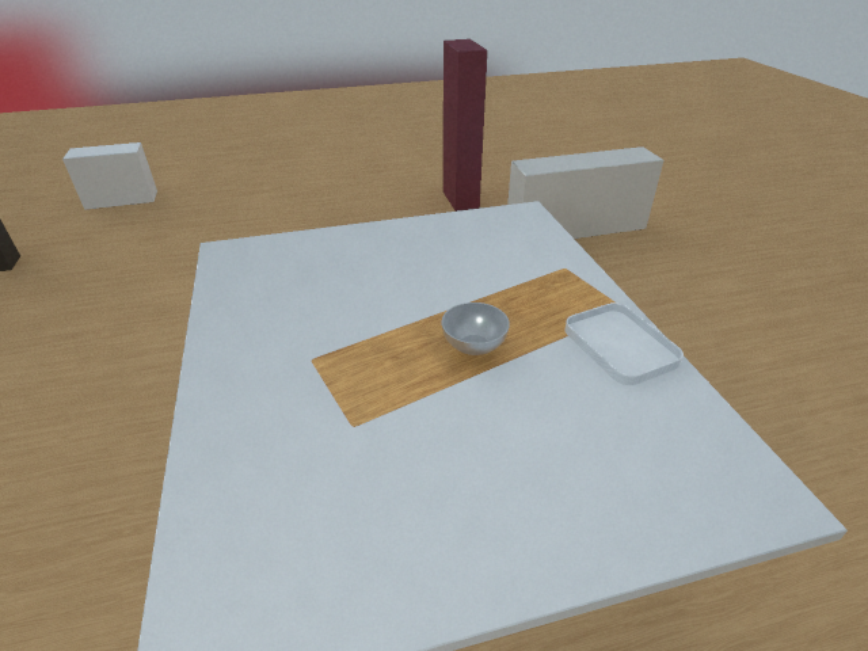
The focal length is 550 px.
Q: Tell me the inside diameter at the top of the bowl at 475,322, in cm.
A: 13.2 cm.
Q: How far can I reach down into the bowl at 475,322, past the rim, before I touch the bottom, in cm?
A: 5.9 cm.
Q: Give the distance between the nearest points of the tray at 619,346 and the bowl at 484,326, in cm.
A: 14.0 cm.
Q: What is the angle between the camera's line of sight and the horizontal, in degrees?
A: 38 deg.
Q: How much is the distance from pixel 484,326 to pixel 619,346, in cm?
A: 28.4 cm.
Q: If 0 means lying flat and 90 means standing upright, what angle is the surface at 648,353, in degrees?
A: 0 deg.
